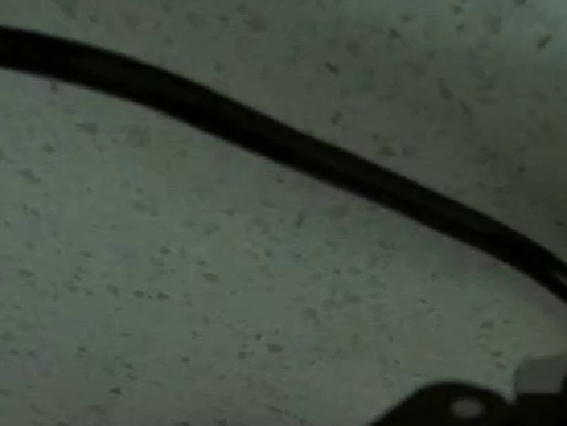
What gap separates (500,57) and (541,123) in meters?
0.017

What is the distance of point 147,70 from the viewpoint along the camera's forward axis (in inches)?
6.64

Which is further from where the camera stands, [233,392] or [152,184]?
[233,392]

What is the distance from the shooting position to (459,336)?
0.232m

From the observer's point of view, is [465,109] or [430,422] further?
[465,109]

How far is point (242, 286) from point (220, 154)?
39 millimetres

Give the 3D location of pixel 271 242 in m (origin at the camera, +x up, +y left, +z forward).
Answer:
(-0.007, 0.002, 0.230)

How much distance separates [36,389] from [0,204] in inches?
2.73

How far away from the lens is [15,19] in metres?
0.207

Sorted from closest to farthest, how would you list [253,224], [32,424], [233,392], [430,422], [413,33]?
[430,422] < [413,33] < [253,224] < [233,392] < [32,424]

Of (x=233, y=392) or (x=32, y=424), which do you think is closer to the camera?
(x=233, y=392)

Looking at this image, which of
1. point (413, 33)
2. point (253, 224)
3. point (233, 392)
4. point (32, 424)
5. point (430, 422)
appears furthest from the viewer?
point (32, 424)

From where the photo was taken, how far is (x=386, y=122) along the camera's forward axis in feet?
0.646

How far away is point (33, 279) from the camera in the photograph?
261 millimetres

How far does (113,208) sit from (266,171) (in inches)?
1.61

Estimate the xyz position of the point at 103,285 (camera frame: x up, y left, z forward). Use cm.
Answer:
(-1.8, 4.3, 25.5)

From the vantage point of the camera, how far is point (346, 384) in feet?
0.836

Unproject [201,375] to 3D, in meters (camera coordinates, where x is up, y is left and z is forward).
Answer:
(-0.043, 0.021, 0.268)

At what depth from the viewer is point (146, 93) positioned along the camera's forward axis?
16.9 centimetres

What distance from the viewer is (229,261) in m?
0.237

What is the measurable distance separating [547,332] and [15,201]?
0.420 ft

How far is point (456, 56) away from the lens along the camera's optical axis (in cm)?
18.2
